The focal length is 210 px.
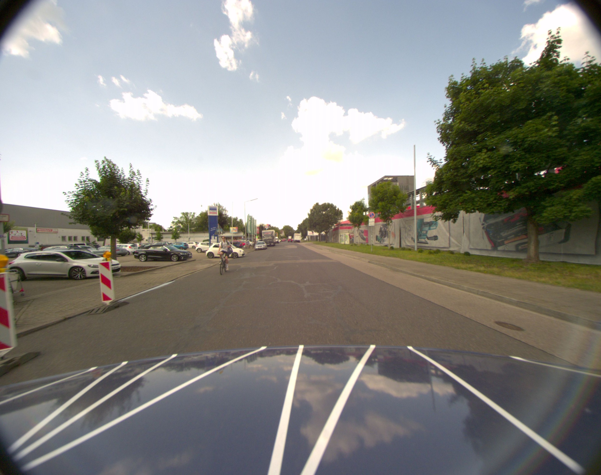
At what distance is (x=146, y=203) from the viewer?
45.6 feet

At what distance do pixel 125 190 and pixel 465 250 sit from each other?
2360 centimetres

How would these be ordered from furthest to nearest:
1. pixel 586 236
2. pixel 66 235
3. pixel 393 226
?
pixel 66 235
pixel 393 226
pixel 586 236

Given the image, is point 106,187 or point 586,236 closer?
point 586,236

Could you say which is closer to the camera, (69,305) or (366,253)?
(69,305)

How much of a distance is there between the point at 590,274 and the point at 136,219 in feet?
71.0

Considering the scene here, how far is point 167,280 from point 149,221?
23.2 feet

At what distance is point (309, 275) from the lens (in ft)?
32.6

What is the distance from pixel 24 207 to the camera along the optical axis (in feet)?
171

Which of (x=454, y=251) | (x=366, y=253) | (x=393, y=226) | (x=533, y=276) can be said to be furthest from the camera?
(x=393, y=226)

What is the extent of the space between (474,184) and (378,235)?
68.0 ft

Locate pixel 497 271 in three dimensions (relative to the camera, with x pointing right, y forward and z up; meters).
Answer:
(8.51, 9.17, -1.36)

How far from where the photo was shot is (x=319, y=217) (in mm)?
51511

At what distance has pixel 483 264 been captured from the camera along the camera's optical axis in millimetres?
10930

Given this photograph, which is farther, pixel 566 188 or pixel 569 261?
pixel 569 261

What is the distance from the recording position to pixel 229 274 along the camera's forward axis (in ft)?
36.1

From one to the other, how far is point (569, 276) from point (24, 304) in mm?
18404

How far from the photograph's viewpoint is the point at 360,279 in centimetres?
894

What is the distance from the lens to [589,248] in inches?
342

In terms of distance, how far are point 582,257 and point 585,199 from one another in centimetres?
439

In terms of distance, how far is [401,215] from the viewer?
919 inches

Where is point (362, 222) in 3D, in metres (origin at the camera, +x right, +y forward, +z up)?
(8.68, 30.00, 2.49)

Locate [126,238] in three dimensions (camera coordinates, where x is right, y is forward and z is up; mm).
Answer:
(-11102, 13399, 86)
